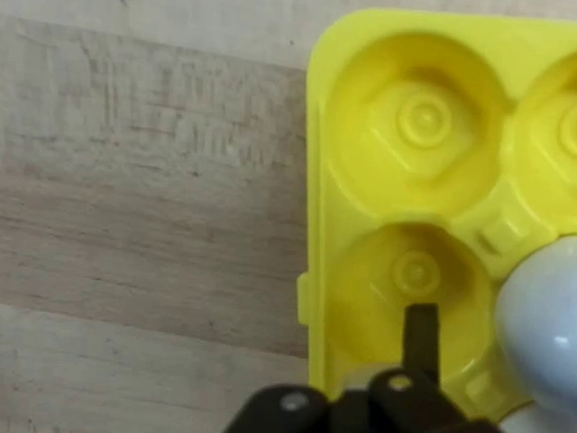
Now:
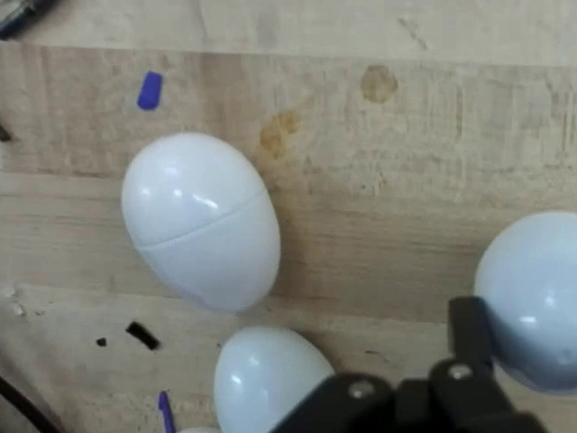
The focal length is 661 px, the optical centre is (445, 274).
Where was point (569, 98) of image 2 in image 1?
[109, 67]
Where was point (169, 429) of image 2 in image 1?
out of view
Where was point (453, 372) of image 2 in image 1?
on the gripper
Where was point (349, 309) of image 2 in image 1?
out of view
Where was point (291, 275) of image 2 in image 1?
out of view
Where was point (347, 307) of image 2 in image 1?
out of view
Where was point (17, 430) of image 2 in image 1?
out of view
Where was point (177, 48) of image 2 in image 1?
out of view
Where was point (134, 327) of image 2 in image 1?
out of view
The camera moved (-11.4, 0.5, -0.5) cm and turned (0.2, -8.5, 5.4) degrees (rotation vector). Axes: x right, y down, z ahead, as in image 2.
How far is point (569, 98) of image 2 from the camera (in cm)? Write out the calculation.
In image 1: (109, 67)
Lens distortion: small
With the camera's turn undone = (109, 67) rotated by (-0.2, 8.5, -5.4) degrees = (208, 108)
Disparity in x = 208 - 569 = -361 px
Pixels from centre = 208 - 445 = -237 px
Depth = (focal length · move right - pixels from centre · move ahead) / disparity = (661 · (-11.4) - (-237) · (-0.5)) / (-361) = (-7535.4 - 118.5) / (-361) = -7653.9 / (-361) = 21.2 cm
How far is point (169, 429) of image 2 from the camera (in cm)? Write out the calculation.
In image 1: out of view, so can't triangulate
Depth by eye ≈ 28.3 cm
